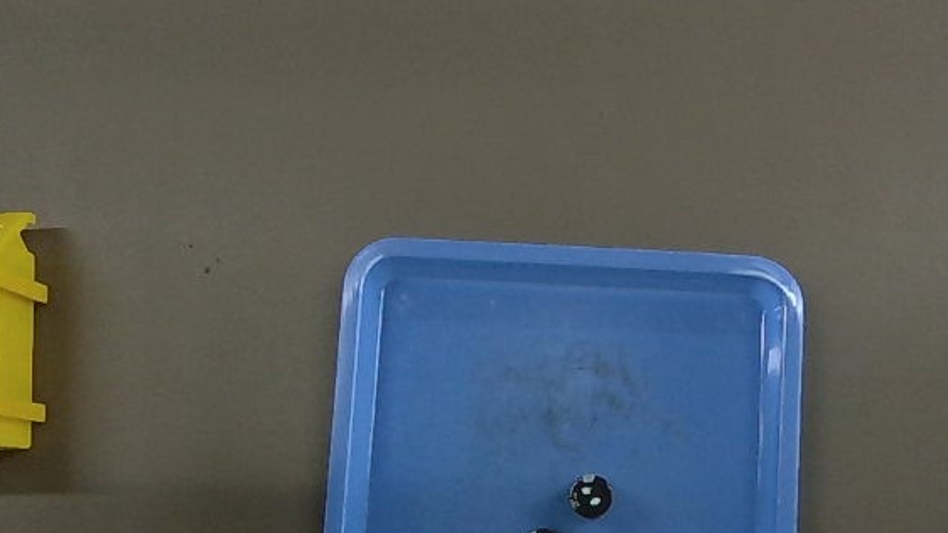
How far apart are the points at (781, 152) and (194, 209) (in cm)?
44.7
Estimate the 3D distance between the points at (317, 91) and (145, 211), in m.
0.158
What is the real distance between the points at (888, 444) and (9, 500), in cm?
64.4
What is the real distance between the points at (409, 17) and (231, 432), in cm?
34.3
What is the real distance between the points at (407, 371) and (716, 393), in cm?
22.9
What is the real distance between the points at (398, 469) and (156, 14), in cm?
39.8
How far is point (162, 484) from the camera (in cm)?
84.6
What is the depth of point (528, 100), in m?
0.882
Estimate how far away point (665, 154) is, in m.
0.877
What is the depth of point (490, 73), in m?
0.885
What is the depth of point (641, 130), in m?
0.878
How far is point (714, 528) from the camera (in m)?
0.843
